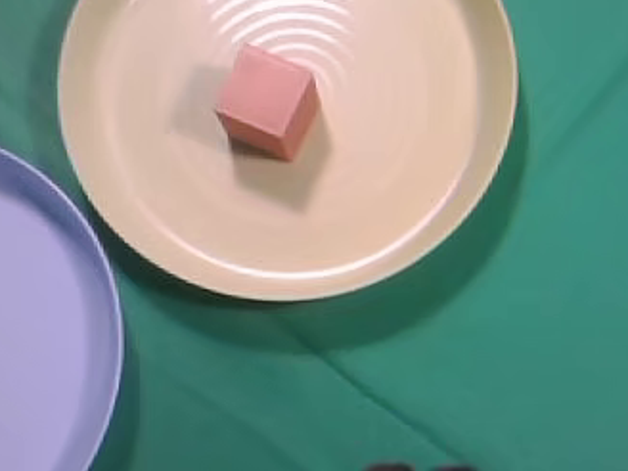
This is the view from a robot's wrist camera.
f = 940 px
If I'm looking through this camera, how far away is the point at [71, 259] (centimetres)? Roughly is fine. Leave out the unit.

42

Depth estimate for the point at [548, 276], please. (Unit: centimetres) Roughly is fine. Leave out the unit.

39

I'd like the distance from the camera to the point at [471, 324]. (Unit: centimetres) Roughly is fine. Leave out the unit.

39

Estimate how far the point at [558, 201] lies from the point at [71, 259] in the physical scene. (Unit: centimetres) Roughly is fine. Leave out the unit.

21

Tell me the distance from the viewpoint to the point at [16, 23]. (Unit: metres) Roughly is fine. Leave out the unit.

0.46

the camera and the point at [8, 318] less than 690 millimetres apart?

Yep

